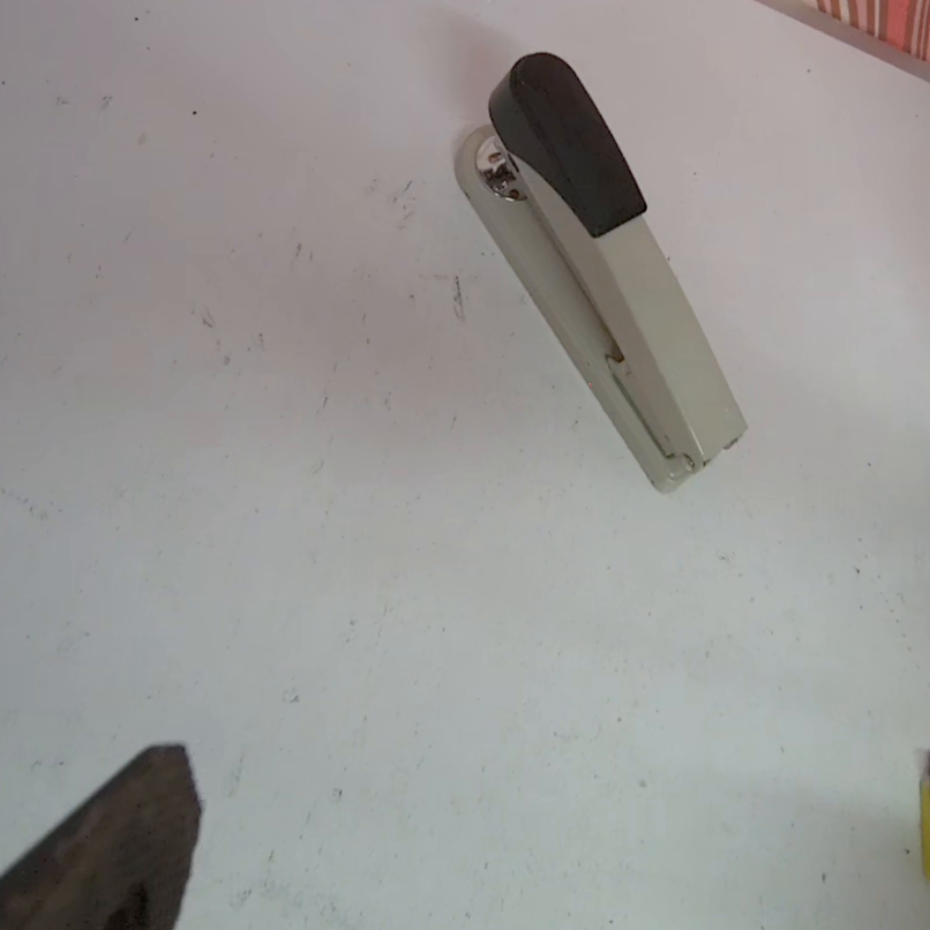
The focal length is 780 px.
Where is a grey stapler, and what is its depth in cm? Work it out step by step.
Position in the image: (544, 170)
Edges: (495, 91), (715, 455)
Size in pixels = sqrt((715 - 495)^2 + (455 - 91)^2) = 425 px
Actual size: about 13.7 cm
Depth = focal length * actual size / size in pixels = 780 * 13.7 / 425 = 25.1 cm
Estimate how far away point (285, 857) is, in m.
0.212
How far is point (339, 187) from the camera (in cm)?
28.7
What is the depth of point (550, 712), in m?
0.248
